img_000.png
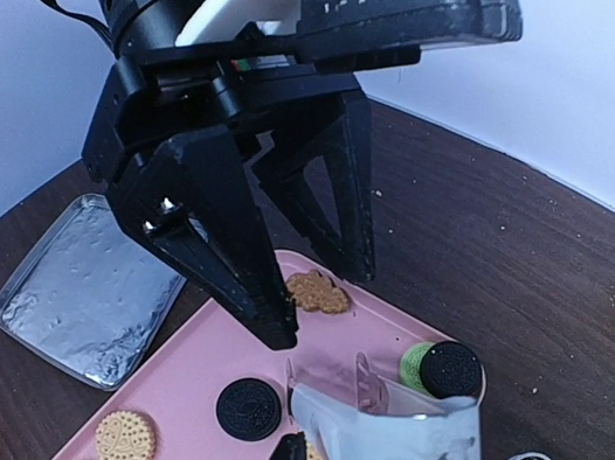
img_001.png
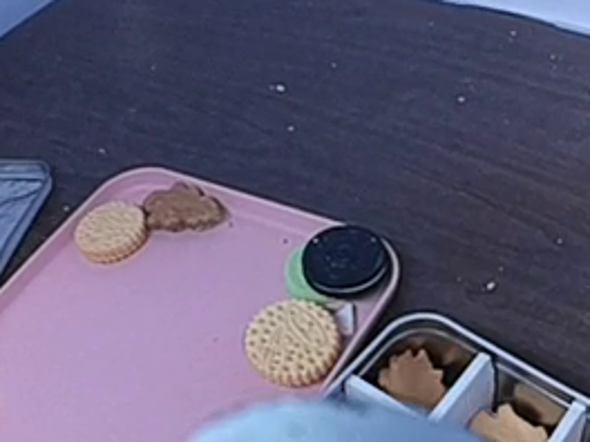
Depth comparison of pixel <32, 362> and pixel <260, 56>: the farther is pixel <260, 56>.
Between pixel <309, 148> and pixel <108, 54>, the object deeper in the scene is pixel <108, 54>.
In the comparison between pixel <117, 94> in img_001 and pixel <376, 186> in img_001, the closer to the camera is pixel <376, 186> in img_001.
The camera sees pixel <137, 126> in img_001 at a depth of 57.3 cm.
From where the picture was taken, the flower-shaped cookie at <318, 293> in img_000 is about 31.8 cm away.
